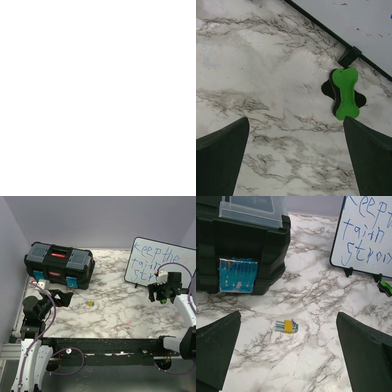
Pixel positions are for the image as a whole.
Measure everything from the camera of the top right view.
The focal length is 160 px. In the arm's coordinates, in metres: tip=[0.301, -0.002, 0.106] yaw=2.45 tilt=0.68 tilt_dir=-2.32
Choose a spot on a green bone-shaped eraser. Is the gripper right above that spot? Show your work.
Green bone-shaped eraser: pixel (345, 93)
Where the gripper would land: (295, 100)
Gap right in the image ≈ 0.068 m
Gap up in the image ≈ 0.012 m
Image right, in the arm's axes = (cos(yaw), sin(yaw)) = (cos(2.45), sin(2.45)) = (-0.770, 0.638)
Image up, in the arm's axes = (-sin(yaw), cos(yaw)) = (-0.638, -0.770)
Move = gap right × image right + gap up × image up = 0.068 × (-0.770, 0.638) + 0.012 × (-0.638, -0.770) = (-0.060, 0.034) m
Goal = tip + move = (0.301, -0.002) + (-0.060, 0.034) = (0.241, 0.032) m
Length of the move = √((-0.060)² + 0.034²) = 0.069 m
Lined up (within 0.02 m)? 0.069 ≥ 0.02, so no
